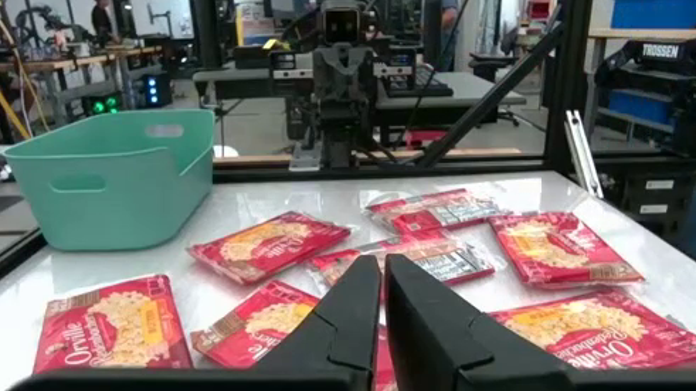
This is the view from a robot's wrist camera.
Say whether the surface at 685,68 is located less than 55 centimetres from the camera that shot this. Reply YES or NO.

NO

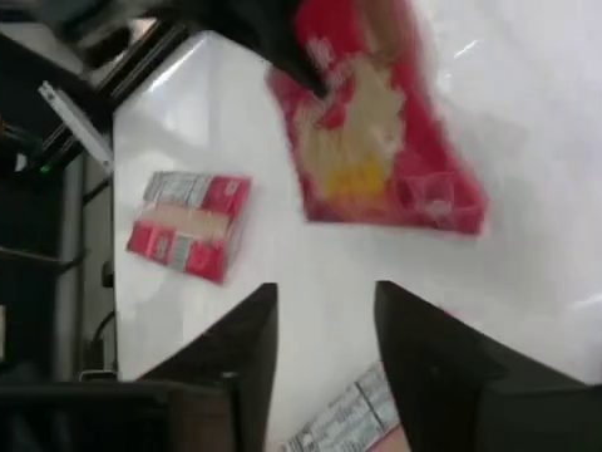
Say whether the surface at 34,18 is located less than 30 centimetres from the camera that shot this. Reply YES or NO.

YES

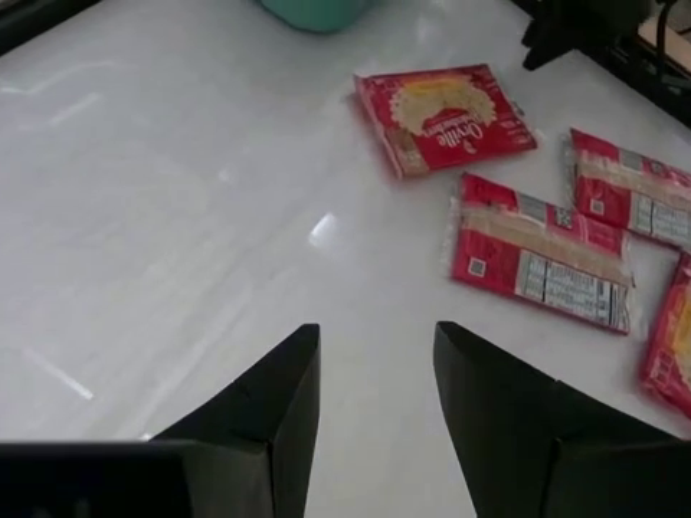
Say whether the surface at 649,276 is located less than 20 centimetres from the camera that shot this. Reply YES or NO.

NO

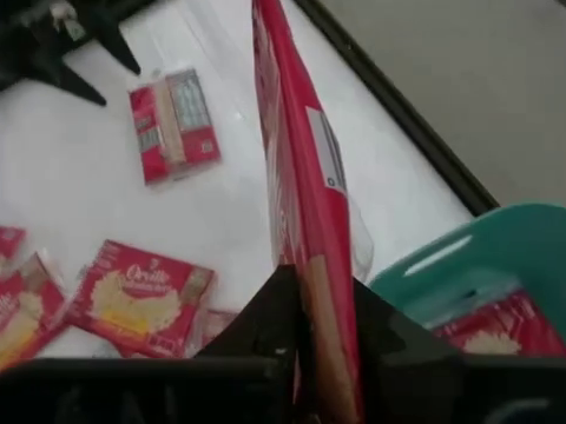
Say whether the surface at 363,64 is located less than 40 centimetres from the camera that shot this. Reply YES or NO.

NO

